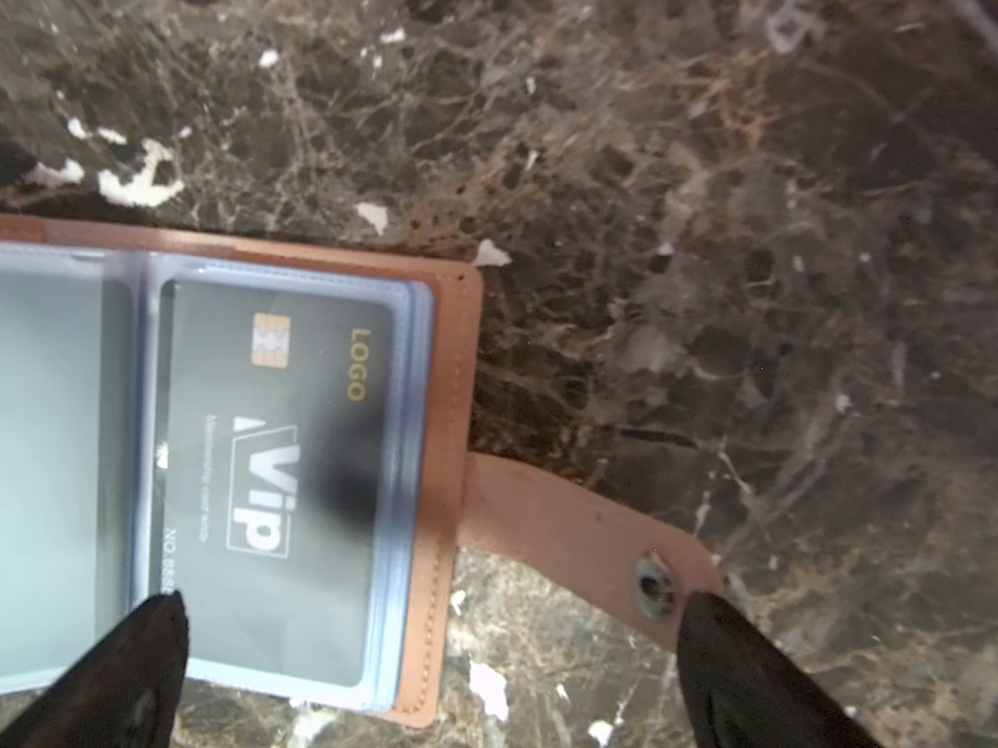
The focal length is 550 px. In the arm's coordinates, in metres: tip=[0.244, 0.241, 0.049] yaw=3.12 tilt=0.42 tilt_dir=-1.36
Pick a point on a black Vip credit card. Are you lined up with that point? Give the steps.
Black Vip credit card: at (273, 364)
Where the gripper would land: (444, 531)
Gap right in the image ≈ -0.039 m
Gap up in the image ≈ 0.036 m
Image right, in the arm's axes = (cos(yaw), sin(yaw)) = (cos(3.12), sin(3.12)) = (-1.000, 0.022)
Image up, in the arm's axes = (-sin(yaw), cos(yaw)) = (-0.022, -1.000)
Move = gap right × image right + gap up × image up = -0.039 × (-1.000, 0.022) + 0.036 × (-0.022, -1.000) = (0.038, -0.037) m
Goal = tip + move = (0.244, 0.241) + (0.038, -0.037) = (0.282, 0.204) m
Length of the move = √(0.038² + (-0.037)²) = 0.053 m
Lined up (within 0.02 m)? 0.053 ≥ 0.02, so no
